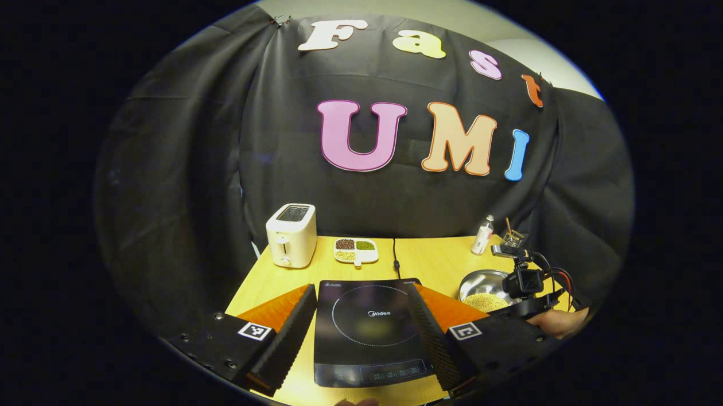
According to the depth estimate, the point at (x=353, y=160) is 63.3 centimetres from the camera.
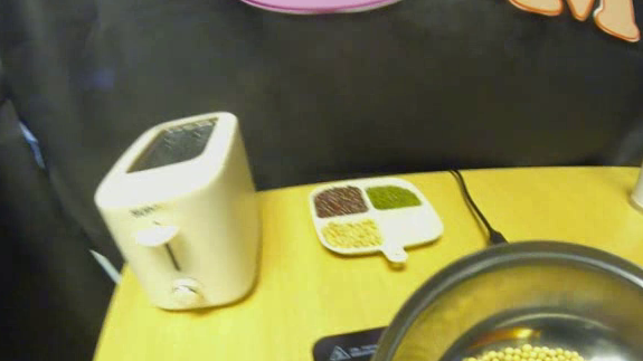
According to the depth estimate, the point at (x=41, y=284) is 43.0 centimetres from the camera.
